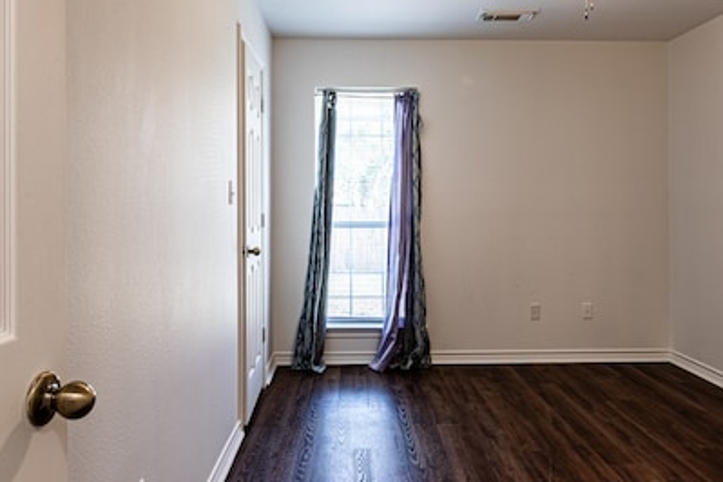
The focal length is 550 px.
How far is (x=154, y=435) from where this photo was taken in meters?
1.66

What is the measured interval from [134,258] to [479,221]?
10.1 feet

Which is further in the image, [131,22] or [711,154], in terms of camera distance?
[711,154]

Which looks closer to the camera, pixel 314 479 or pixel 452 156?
pixel 314 479

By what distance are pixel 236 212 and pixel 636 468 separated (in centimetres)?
222

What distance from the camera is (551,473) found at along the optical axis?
2570 millimetres

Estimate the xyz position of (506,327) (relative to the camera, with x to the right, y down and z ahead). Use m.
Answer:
(1.09, 0.63, 4.22)

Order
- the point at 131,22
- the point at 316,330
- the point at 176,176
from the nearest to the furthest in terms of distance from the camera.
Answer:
the point at 131,22 < the point at 176,176 < the point at 316,330

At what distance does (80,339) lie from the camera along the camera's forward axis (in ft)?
3.84

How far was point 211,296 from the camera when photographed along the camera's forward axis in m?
2.28

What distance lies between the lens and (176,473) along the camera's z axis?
73.5 inches

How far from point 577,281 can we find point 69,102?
3872 millimetres

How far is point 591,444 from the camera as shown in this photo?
2849 mm

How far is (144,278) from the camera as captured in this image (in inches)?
60.2

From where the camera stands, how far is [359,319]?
4.23 meters

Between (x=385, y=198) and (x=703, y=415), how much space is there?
240 cm

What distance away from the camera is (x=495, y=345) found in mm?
4223

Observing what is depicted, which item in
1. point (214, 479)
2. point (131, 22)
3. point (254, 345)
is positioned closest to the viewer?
point (131, 22)

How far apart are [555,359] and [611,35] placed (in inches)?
96.2

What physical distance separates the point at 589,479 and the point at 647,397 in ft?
4.07

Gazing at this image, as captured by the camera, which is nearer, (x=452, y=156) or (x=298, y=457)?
(x=298, y=457)

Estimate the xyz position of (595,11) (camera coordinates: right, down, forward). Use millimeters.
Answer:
(1515, -1487, 3426)

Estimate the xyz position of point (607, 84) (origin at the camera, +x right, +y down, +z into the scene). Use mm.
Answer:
(1886, -1203, 4098)
